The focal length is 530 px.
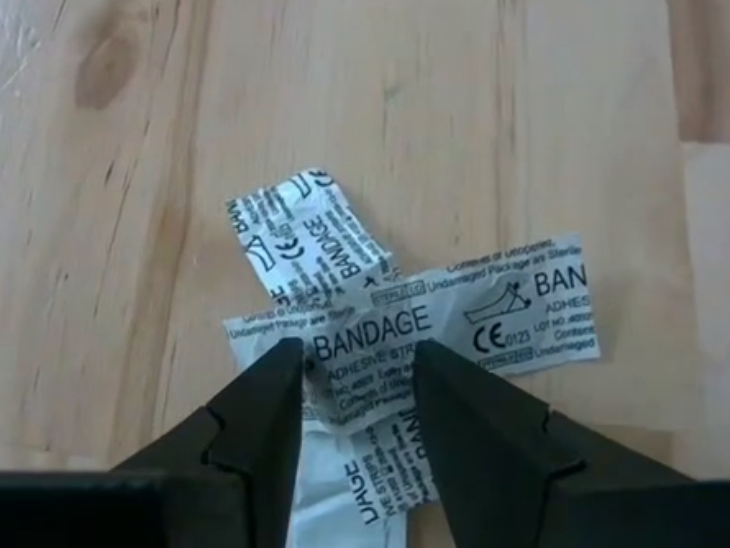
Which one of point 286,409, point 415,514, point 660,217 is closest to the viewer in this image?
point 286,409

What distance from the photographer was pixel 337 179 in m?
0.137

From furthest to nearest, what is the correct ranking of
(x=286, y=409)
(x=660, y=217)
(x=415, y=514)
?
1. (x=660, y=217)
2. (x=415, y=514)
3. (x=286, y=409)

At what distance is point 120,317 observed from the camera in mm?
127

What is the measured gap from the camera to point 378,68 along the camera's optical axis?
5.74 inches

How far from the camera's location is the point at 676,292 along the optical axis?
0.130 metres

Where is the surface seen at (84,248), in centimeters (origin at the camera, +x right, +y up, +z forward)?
(-7.3, 0.7, 13.2)

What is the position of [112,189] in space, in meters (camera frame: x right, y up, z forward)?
(-0.068, 0.023, 0.136)

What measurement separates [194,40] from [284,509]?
0.128 m

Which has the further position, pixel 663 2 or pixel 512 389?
pixel 663 2

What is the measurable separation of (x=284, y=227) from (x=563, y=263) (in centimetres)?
6.1

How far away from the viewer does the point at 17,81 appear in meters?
0.145

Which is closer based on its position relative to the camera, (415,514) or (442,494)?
(442,494)

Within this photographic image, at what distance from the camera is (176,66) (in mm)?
146

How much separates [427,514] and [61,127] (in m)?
0.138

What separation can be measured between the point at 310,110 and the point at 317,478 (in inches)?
3.64

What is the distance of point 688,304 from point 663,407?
0.081 feet

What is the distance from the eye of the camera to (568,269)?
117mm

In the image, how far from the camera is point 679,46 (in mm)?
147

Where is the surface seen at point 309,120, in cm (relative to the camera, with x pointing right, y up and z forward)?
(-1.5, 4.1, 14.1)

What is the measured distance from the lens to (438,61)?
0.146m

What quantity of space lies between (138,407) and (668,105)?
15.1 cm
